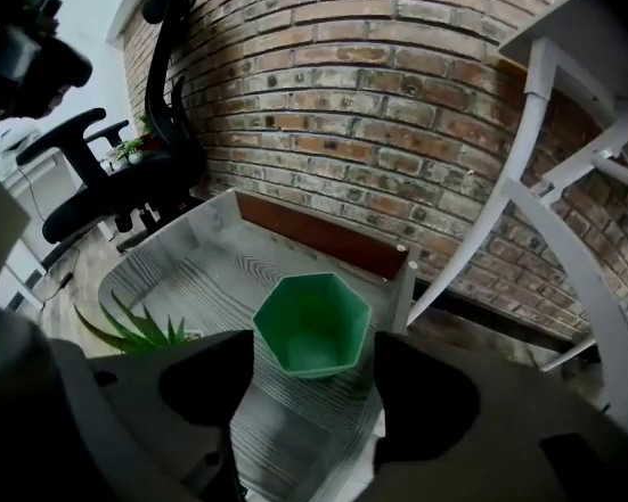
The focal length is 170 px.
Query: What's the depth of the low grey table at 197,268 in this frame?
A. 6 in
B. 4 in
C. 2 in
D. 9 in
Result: D. 9 in
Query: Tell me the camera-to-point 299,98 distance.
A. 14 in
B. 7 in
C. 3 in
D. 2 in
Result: A. 14 in
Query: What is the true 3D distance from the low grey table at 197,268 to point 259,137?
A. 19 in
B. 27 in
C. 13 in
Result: A. 19 in
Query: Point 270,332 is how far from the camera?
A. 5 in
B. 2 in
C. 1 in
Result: A. 5 in
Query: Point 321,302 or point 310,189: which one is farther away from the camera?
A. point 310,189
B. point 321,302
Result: A. point 310,189
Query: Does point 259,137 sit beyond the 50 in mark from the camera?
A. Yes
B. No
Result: B. No
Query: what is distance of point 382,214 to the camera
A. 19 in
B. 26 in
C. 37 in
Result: A. 19 in
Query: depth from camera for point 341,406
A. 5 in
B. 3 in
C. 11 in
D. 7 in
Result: A. 5 in
